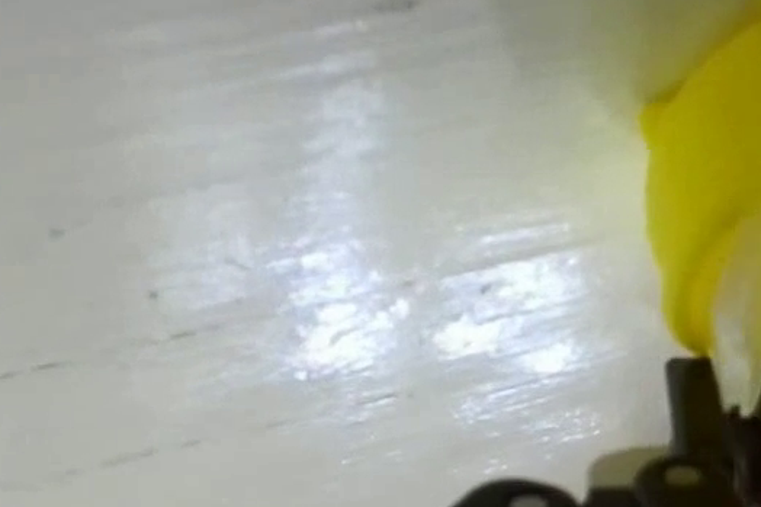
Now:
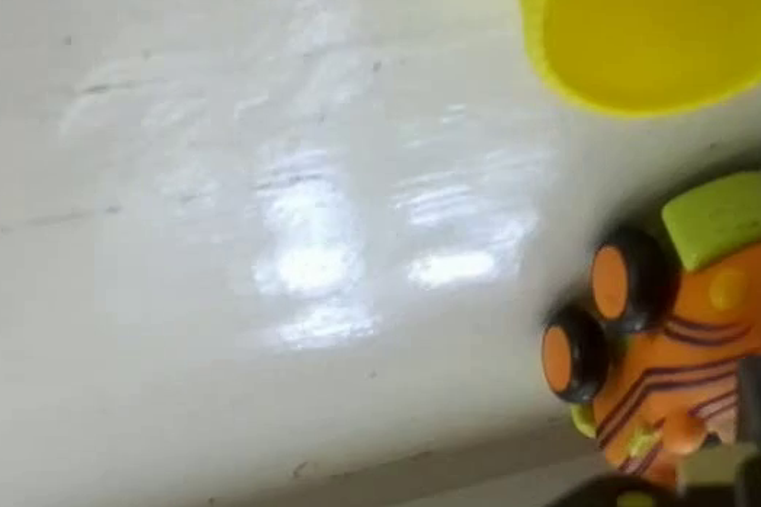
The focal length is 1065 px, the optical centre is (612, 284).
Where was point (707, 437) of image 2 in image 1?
out of view
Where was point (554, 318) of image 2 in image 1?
hidden
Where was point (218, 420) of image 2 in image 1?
out of view
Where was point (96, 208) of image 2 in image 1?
[170, 444]
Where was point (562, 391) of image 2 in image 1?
out of view
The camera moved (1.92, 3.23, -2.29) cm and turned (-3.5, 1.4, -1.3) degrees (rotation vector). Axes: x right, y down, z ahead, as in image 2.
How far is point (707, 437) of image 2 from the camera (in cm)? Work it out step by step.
Same point in image 1: out of view, so can't triangulate
Depth: about 29.6 cm
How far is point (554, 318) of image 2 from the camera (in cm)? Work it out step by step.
Same point in image 1: hidden, so can't triangulate
Depth: about 32.7 cm
